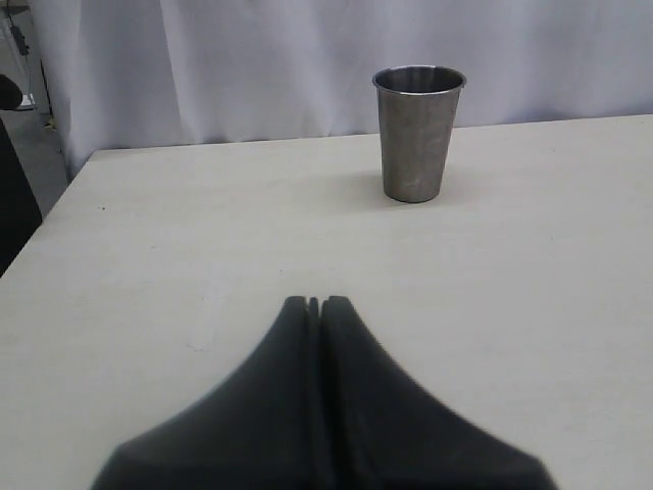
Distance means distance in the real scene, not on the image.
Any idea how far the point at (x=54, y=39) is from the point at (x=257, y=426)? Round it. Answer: 66 cm
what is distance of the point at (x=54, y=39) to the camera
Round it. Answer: 60 cm
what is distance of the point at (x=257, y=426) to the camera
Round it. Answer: 6 cm
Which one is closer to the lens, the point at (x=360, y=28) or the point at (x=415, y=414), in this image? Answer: The point at (x=415, y=414)
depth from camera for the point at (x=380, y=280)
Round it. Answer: 42 cm
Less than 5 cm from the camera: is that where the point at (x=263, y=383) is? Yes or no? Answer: No
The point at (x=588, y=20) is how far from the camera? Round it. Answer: 63 cm
